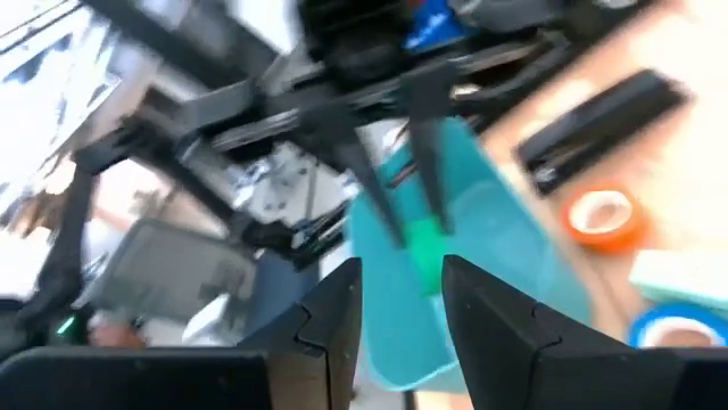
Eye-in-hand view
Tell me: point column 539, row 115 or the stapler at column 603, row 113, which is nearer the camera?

the stapler at column 603, row 113

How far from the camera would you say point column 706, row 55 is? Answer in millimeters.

348 millimeters

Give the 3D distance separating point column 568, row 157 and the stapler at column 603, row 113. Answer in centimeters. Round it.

6 centimeters

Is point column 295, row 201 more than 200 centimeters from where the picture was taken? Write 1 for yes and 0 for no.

1

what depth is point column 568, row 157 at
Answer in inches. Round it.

15 inches

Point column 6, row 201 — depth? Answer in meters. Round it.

3.22 meters

